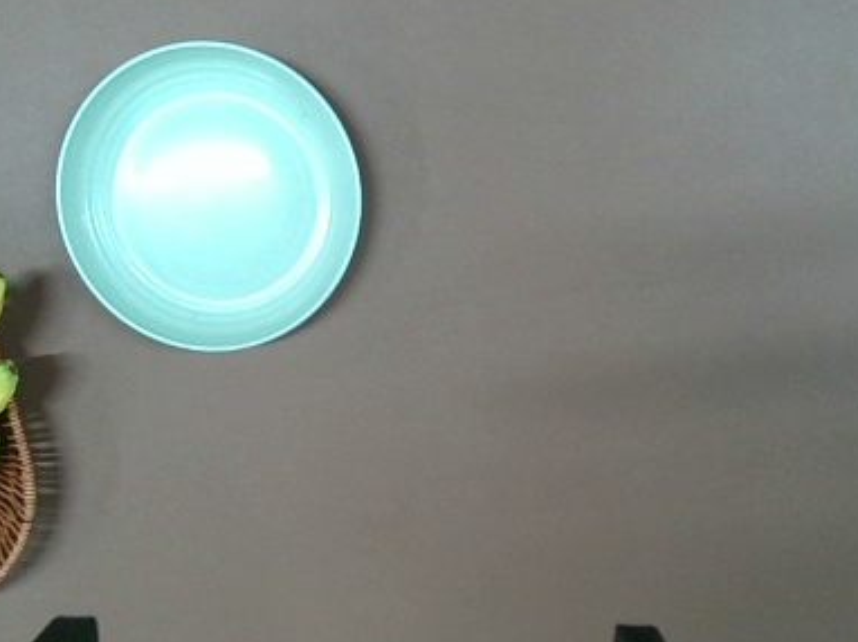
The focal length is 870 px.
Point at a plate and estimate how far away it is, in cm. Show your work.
Location: (207, 180)
Edge pixels: (208, 41), (208, 349)
Span in pixels = 349 - 41 = 308 px
Real span ≈ 19.8 cm
Depth = focal length · real span / span in pixels = 870 · 19.8 / 308 = 55.9 cm
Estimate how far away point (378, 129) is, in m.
0.577
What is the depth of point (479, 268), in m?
0.593
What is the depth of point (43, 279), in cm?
59.7
